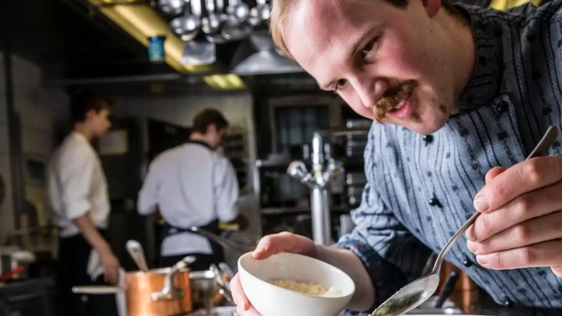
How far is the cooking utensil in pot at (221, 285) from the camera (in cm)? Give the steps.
Edges: (216, 264), (232, 303)
True span ≈ 15.1 cm
Span in pixels = sqrt((232 - 216)^2 + (303 - 264)^2) = 42 px
Focal length ≈ 640 px
Depth = focal length * true span / span in pixels = 640 * 15.1 / 42 = 230.1 cm
